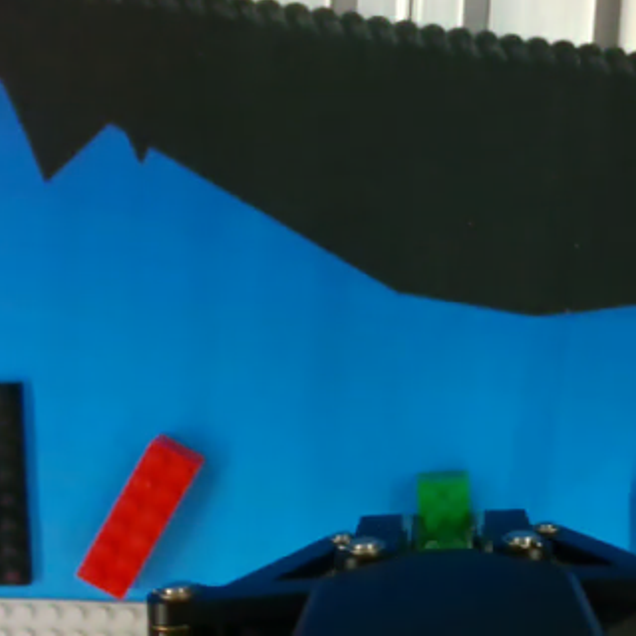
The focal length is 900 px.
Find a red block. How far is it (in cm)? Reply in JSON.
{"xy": [169, 466], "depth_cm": 27.0}
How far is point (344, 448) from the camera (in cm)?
27.9
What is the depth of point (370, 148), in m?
0.27
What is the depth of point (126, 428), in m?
0.28
